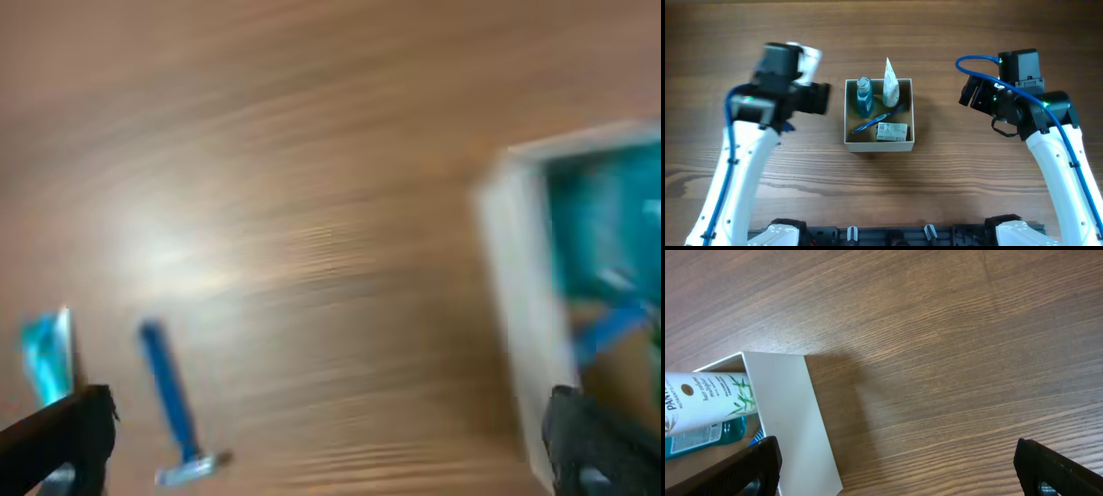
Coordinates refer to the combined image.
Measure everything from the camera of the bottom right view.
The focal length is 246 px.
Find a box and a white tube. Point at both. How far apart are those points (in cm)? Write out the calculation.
Box: at (789, 412), depth: about 26.7 cm
White tube: at (702, 394), depth: about 22.3 cm
Gap in the image plane: about 6.4 cm
Depth gap = 26.7 - 22.3 = 4.4 cm
Total distance = sqrt(gap in the image plane^2 + depth gap^2) = sqrt(6.4^2 + 4.4^2) = 7.8 cm
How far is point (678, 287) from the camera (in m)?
0.387
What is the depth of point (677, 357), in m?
0.383
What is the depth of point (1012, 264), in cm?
28.6
